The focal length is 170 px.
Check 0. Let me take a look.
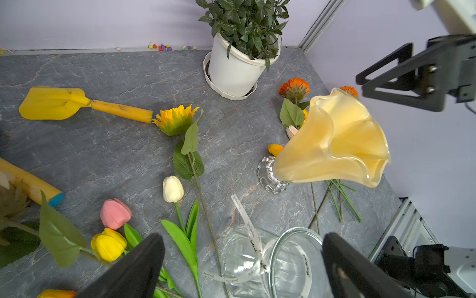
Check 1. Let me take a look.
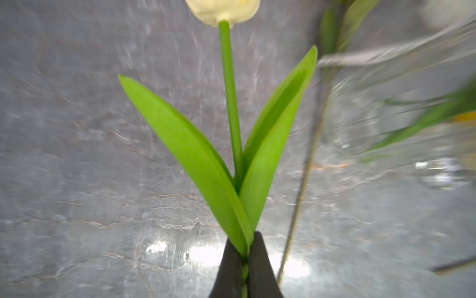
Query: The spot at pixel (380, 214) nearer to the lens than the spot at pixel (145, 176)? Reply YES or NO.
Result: NO
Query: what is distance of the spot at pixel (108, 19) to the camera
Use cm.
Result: ~19.0 centimeters
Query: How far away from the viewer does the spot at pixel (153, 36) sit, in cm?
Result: ~19.7 centimeters
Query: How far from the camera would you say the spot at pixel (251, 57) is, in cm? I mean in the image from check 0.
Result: ~34.8 centimeters
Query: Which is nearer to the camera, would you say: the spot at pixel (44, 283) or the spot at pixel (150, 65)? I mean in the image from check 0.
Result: The spot at pixel (44, 283)
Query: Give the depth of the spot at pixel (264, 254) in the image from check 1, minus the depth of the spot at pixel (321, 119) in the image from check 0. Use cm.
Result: -16.6 centimeters
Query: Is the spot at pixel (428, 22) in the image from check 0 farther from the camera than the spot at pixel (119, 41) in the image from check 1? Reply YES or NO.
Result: YES
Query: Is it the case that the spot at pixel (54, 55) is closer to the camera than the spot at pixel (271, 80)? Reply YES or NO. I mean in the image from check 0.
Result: YES
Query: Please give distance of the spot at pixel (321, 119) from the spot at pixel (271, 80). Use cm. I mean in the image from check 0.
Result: ~39.0 centimeters
